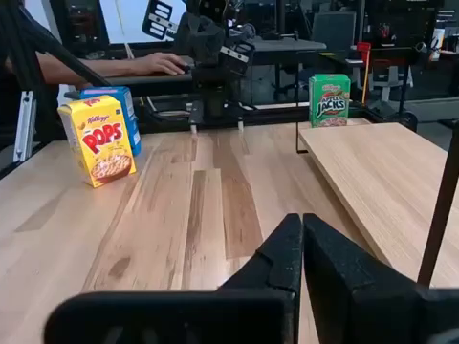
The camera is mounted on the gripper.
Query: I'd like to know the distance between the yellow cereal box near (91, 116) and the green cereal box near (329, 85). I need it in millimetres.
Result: About 418 millimetres, straight-line.
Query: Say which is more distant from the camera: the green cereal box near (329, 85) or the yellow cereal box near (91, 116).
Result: The farther one is the green cereal box.
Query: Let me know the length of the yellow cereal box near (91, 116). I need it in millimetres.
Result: My estimate is 127 millimetres.
